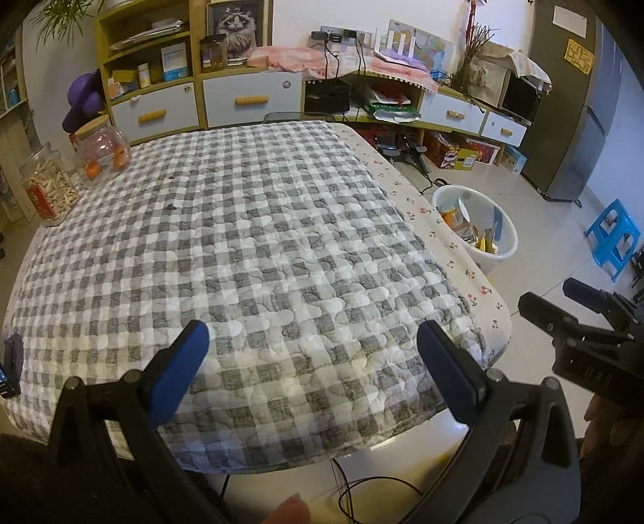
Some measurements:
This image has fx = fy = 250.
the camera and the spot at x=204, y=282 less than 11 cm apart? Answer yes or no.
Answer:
No
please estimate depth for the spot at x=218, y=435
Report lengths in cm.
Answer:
Approximately 14.1 cm
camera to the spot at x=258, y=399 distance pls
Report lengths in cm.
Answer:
Approximately 16.6 cm
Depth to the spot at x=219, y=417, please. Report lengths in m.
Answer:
Approximately 0.150 m
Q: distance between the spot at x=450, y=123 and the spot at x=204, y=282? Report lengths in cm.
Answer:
Approximately 129.0 cm
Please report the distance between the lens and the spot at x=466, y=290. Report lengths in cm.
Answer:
Approximately 25.4 cm
